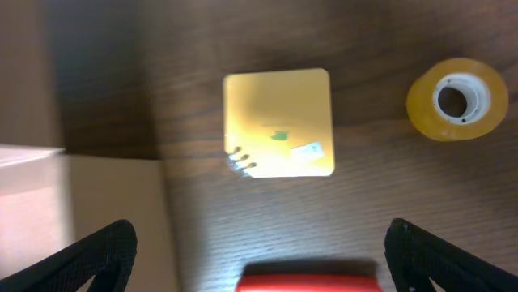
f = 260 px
How far away from the fingertips is the tape roll near x=464, y=75? In mm, please.
about 183 mm

